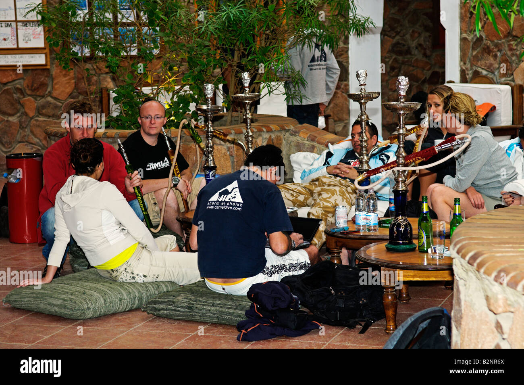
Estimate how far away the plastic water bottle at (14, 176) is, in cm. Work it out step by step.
Endpoints: (7, 176), (22, 176)
Physical size: about 12.9 cm
Apparent size = 22 - 7 = 15 px
Focal length: about 610 px
Depth = focal length * physical size / apparent size = 610 * 12.9 / 15 = 524.6 cm
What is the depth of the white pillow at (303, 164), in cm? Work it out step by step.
Endpoints: (314, 153), (293, 181)
Physical size: about 34.8 cm
Apparent size = sqrt((314 - 293)^2 + (181 - 153)^2) = 35 px
Depth = focal length * physical size / apparent size = 610 * 34.8 / 35 = 606.5 cm
